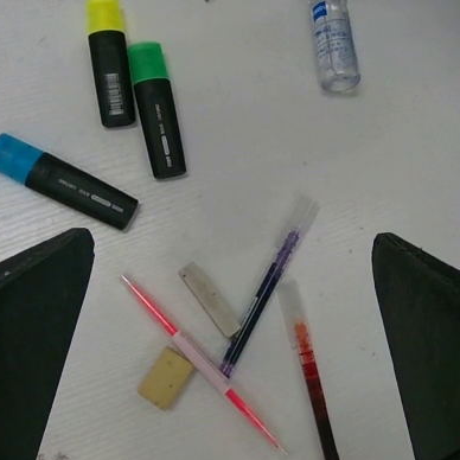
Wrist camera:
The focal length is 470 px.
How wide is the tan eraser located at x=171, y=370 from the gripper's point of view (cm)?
2.2 centimetres.
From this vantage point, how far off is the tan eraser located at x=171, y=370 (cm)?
29.0 centimetres.
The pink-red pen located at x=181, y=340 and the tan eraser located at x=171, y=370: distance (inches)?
0.7 inches.
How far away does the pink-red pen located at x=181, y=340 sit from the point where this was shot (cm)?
29.5 centimetres.
